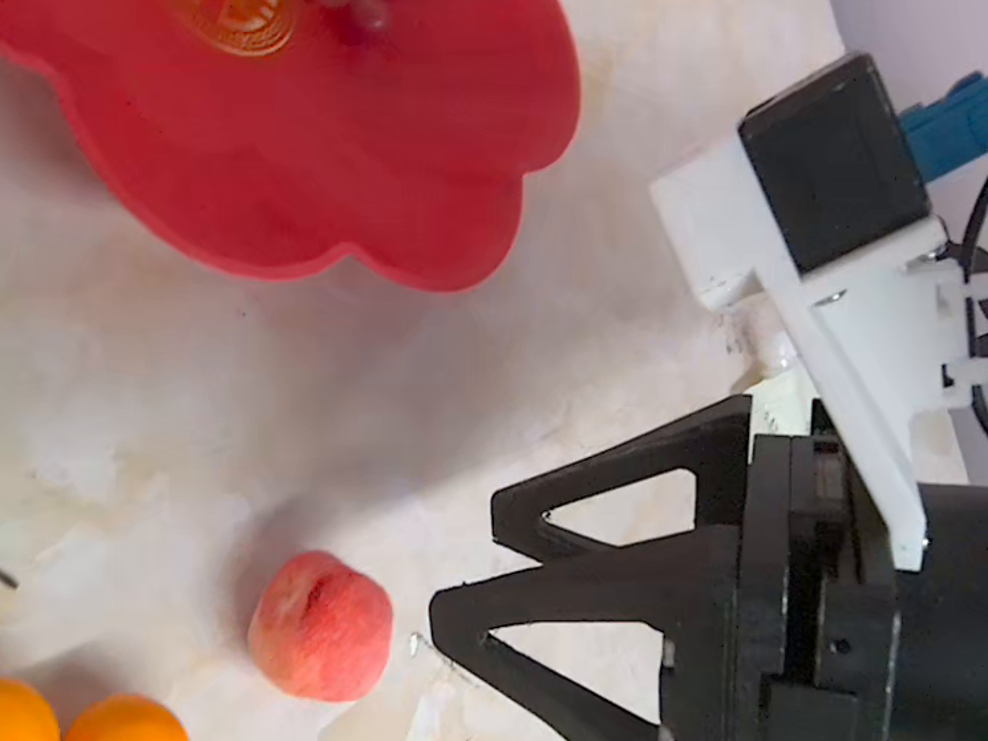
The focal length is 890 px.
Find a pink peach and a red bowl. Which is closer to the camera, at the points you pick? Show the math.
Pink peach: at (318, 635), depth ≈ 24.5 cm
Red bowl: at (291, 148), depth ≈ 31.3 cm
Compare the depths: 24.5 < 31.3
Closer: pink peach
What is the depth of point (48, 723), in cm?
20.9
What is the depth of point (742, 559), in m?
0.18
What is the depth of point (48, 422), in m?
0.24
